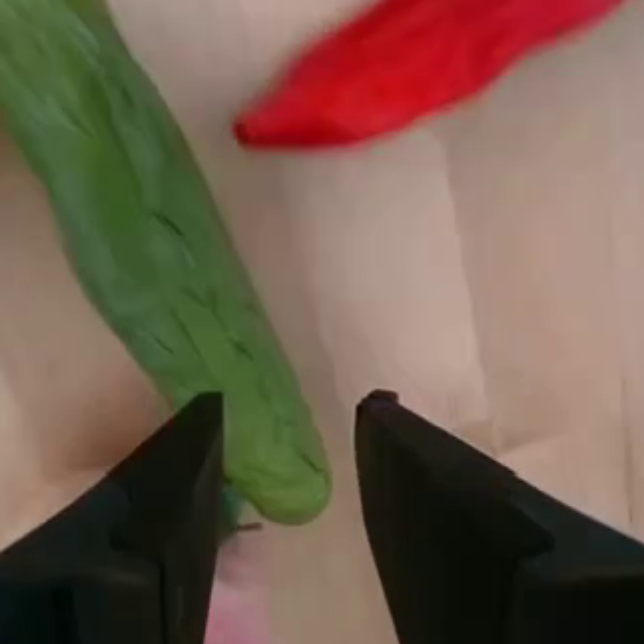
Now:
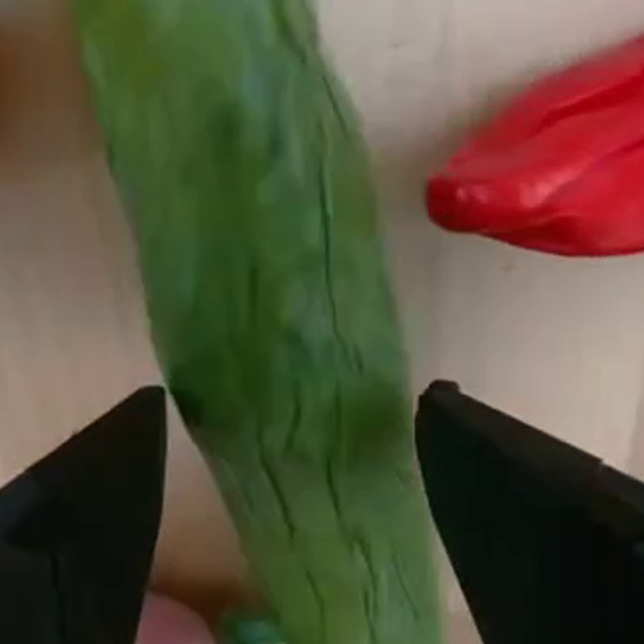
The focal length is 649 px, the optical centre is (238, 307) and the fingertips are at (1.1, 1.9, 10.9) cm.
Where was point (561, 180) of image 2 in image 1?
[312, 106]
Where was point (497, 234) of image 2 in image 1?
[284, 148]
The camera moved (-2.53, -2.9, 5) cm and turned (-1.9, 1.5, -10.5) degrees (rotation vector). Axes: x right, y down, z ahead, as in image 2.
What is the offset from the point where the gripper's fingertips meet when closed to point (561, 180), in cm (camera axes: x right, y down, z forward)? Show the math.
Same point in image 1: (312, 106)
Lens distortion: small
Without the rotation = (312, 106) rotated by (1.9, -1.5, 10.5) degrees = (333, 99)
Disparity in x = 333 - 561 = -228 px
Pixels from centre = 333 - 238 = 95 px
Depth = (focal length * move right - pixels from centre * move ahead) / disparity = (649 * (-2.53) - 95 * 5) / (-228) = (-1641.97 - 475) / (-228) = -2116.97 / (-228) = 9.3 cm
Right of the camera = (x - centre x) * depth / focal length = (561 - 238) * 9.3 / 649 = 4.6 cm
Down from the camera = (y - centre y) * depth / focal length = (180 - 307) * 9.3 / 649 = -1.8 cm
Offset = (right, down, depth) - fingertips = (4.6, -1.8, 9.3) - (1.1, 1.9, 10.9) = (3.5, -3.7, -1.6) cm
Between the fingers? no
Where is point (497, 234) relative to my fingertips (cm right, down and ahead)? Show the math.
Same point in image 1: (284, 148)
Lens distortion: small
Without the rotation = (284, 148) rotated by (1.9, -1.5, 10.5) degrees = (298, 135)
Disparity in x = 298 - 497 = -199 px
Pixels from centre = 298 - 238 = 60 px
Depth = (focal length * move right - pixels from centre * move ahead) / disparity = (649 * (-2.53) - 60 * 5) / (-199) = (-1641.97 - 300) / (-199) = -1941.97 / (-199) = 9.8 cm
Right of the camera = (x - centre x) * depth / focal length = (497 - 238) * 9.8 / 649 = 3.9 cm
Down from the camera = (y - centre y) * depth / focal length = (234 - 307) * 9.8 / 649 = -1.1 cm
Offset = (right, down, depth) - fingertips = (3.9, -1.1, 9.8) - (1.1, 1.9, 10.9) = (2.8, -3.0, -1.1) cm
Between the fingers? no
